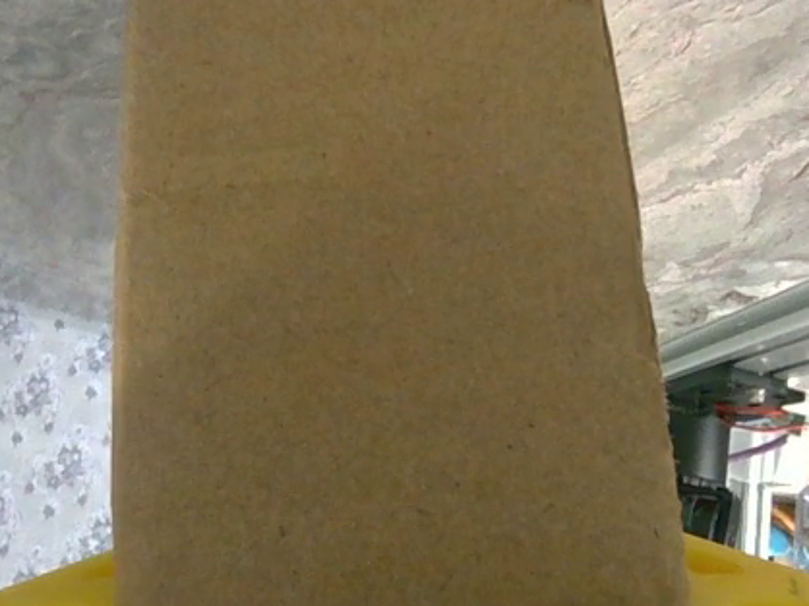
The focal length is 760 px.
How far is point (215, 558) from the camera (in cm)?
6.8
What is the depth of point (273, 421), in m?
0.070
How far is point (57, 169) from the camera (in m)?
0.431
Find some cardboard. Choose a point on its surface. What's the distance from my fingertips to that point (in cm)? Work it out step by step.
Where the fingertips would meet: pixel (417, 569), depth ≈ 9.3 cm
Cardboard: pixel (376, 304), depth ≈ 7.2 cm
Ahead = object depth − fingertip depth = 7.2 − 9.3 = -2.1 cm
Right of the fingertips ≈ -0.4 cm
Down from the fingertips ≈ -3.3 cm
Total distance = √(ahead² + right² + down²) = √((-2.1)² + (-0.4)² + (-3.3)²) = 3.9 cm
